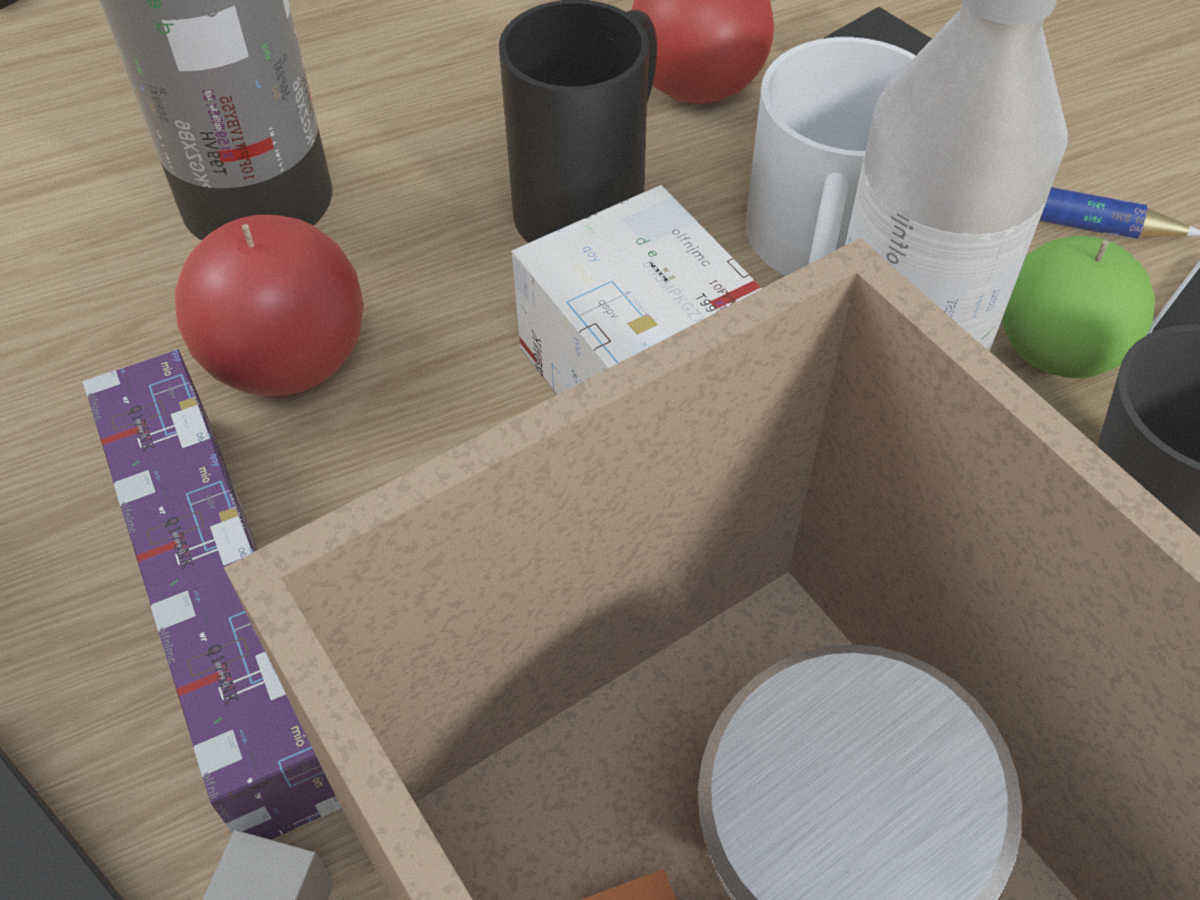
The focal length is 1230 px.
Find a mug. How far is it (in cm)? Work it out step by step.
Position in the image: (578, 127)
Edge pixels: (505, 124), (646, 112)
Size in the image = √((646 − 505)² + (124 − 112)²) = 142 px
Physical size ≈ 6.3 cm
Distance from the camera = focal length × physical size ÷ size in the image = 1230 × 6.3 ÷ 142 = 54.6 cm
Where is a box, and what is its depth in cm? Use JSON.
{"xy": [201, 600], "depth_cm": 43.0}
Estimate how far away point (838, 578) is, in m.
0.452
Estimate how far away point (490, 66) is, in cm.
68.3
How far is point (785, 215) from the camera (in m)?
0.559
